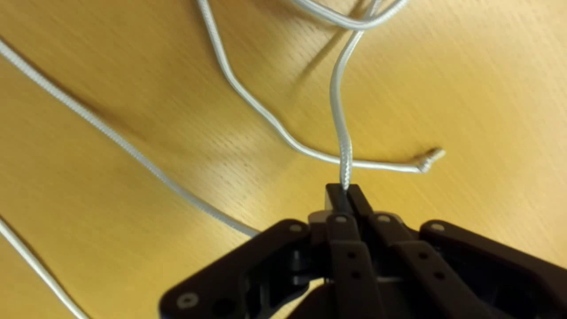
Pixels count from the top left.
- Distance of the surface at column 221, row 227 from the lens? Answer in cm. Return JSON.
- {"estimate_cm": 28.3}
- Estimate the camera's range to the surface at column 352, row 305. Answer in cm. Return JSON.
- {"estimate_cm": 7.5}
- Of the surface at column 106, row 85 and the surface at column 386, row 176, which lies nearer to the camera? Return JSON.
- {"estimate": "surface at column 106, row 85"}
